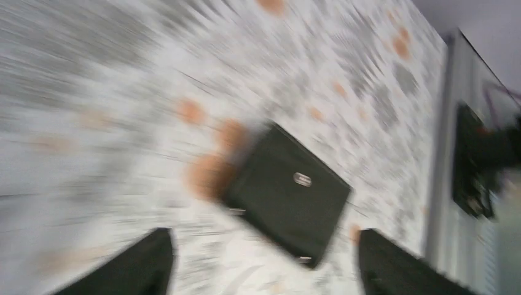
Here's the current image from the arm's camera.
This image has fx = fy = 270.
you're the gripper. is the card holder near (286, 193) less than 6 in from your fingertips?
Yes
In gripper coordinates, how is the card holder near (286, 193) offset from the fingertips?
Right: 0.6 in, down: 2.0 in, forward: 4.1 in
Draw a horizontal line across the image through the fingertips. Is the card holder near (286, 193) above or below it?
Above
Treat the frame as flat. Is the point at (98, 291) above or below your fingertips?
Below
